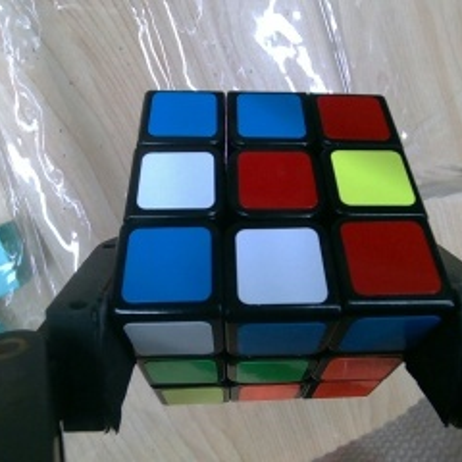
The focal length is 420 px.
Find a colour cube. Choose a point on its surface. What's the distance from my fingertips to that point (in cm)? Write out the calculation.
Where the fingertips would meet: at (260, 255), depth ≈ 11.2 cm
Colour cube: at (280, 293), depth ≈ 6.9 cm
Ahead = object depth − fingertip depth = 6.9 − 11.2 = -4.3 cm
Right of the fingertips ≈ 0.0 cm
Down from the fingertips ≈ 0.4 cm
Distance = √(ahead² + right² + down²) = √((-4.3)² + 0.0² + 0.4²) = 4.3 cm
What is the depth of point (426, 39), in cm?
24.5
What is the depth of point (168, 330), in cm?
7.0
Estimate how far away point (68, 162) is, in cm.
22.1
